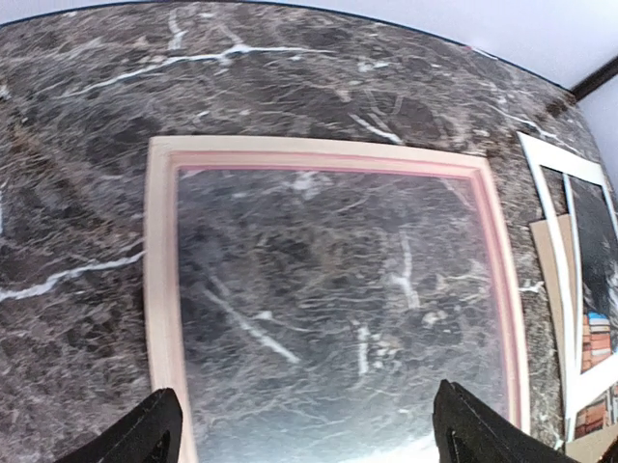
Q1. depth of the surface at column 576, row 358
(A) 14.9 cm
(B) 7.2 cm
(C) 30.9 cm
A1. C

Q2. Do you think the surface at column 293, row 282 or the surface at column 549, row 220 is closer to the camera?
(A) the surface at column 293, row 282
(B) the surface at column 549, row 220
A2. A

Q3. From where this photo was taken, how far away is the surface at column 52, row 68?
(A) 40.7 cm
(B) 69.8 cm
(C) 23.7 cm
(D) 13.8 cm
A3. C

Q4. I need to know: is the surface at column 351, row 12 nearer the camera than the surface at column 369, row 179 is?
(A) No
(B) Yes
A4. A

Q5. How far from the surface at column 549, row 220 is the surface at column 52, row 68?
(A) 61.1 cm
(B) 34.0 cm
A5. A

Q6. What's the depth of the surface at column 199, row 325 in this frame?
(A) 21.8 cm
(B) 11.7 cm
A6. A

